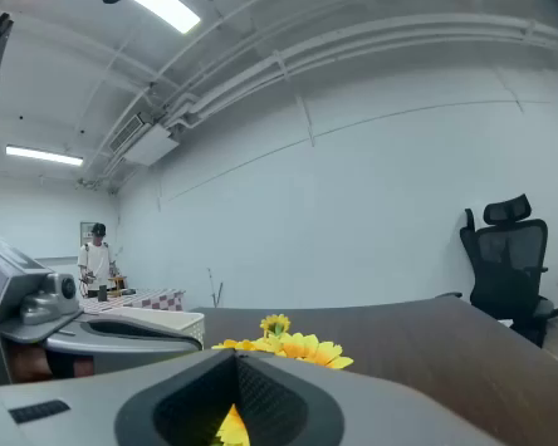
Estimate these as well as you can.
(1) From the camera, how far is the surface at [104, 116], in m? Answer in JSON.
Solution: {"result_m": 1.89}
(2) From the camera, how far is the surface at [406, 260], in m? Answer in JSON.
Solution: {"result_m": 1.47}
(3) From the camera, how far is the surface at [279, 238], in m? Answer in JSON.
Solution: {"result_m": 1.90}
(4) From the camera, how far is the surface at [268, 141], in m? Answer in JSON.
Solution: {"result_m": 2.04}
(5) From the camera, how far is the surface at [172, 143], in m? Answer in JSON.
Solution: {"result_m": 2.31}
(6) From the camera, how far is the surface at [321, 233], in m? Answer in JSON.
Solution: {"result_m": 1.76}
